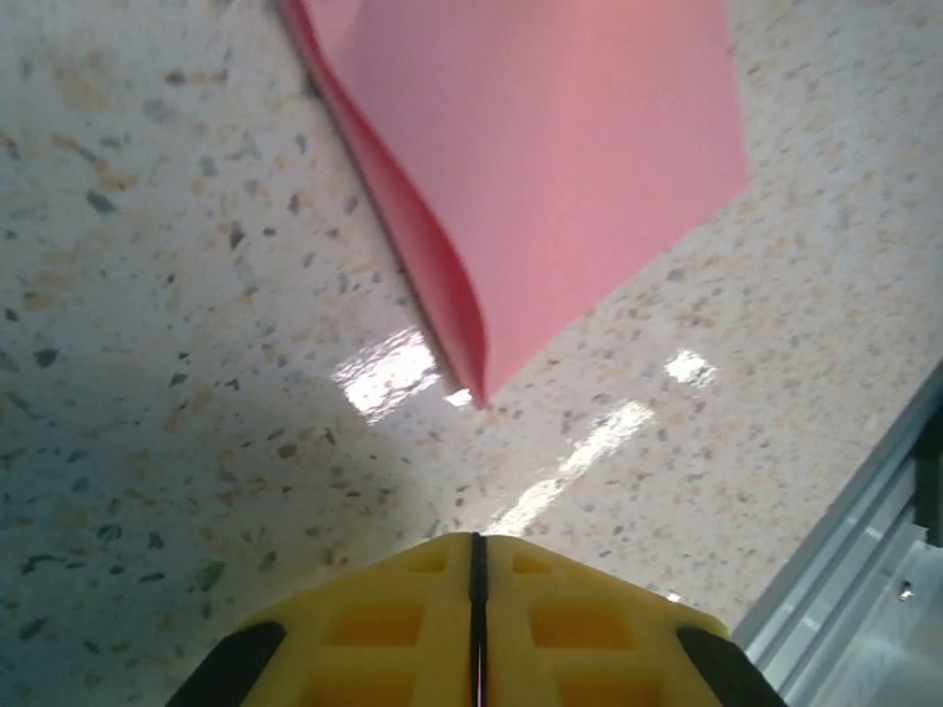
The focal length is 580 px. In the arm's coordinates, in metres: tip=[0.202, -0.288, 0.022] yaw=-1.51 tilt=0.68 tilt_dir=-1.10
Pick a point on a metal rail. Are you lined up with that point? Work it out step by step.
Metal rail: at (862, 567)
Spot straight below the gripper: (432, 526)
Error right in the image ≈ 0.213 m
Error up in the image ≈ -0.089 m
Image right, in the arm's axes = (cos(yaw), sin(yaw)) = (cos(-1.51), sin(-1.51)) = (0.061, -0.998)
Image up, in the arm's axes = (-sin(yaw), cos(yaw)) = (0.998, 0.061)
Move = error right * image right + error up * image up = 0.213 * (0.061, -0.998) + (-0.089) * (0.998, 0.061) = (-0.076, -0.218) m
Target = tip + move = (0.202, -0.288) + (-0.076, -0.218) = (0.126, -0.506) m
Distance to move = sqrt((-0.076)^2 + (-0.218)^2) = 0.231 m
Lined up (within 0.02 m)? 0.231 >= 0.02, so no
